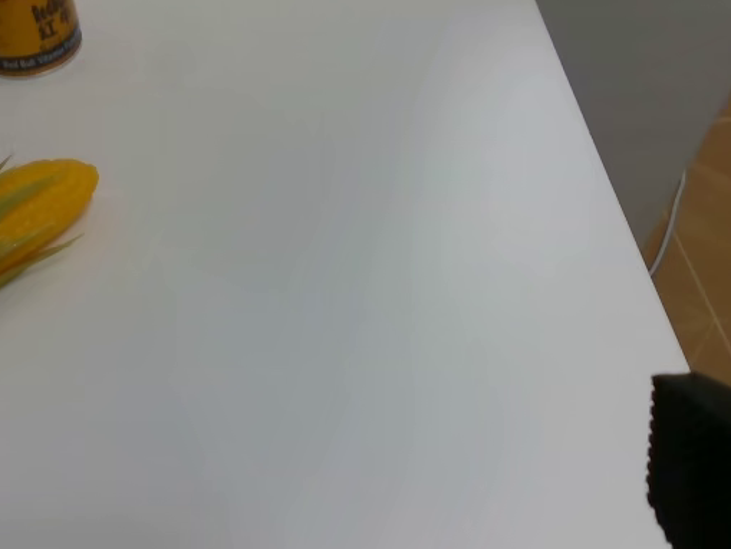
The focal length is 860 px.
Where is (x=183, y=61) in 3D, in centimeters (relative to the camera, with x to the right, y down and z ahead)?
(-9.6, -11.2, 45.5)

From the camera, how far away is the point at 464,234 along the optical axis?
0.39 meters

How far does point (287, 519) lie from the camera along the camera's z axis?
0.30 metres

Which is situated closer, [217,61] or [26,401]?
[26,401]

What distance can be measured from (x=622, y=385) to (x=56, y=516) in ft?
0.70

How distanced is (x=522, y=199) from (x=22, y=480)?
23.9 centimetres

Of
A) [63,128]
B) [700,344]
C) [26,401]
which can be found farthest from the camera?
[700,344]

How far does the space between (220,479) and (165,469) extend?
0.067ft

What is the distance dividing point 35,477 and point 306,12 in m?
0.29

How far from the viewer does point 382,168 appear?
1.344 feet

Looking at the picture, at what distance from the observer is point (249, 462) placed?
31.5 cm

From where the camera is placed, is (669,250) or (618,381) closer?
(618,381)

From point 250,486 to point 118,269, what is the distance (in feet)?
0.38

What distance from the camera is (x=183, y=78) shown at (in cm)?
44.7

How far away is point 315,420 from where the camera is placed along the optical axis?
326mm

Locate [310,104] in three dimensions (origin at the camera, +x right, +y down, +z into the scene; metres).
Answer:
(-0.028, -0.086, 0.437)

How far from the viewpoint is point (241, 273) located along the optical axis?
0.37 meters

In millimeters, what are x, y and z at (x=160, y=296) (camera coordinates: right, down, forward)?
(-86, 9, 360)

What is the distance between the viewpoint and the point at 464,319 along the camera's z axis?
1.170 feet

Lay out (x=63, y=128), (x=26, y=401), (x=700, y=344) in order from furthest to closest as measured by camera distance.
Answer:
(x=700, y=344), (x=63, y=128), (x=26, y=401)

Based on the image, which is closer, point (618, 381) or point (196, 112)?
point (618, 381)

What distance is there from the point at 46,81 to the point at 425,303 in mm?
232

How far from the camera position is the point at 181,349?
1.128 ft
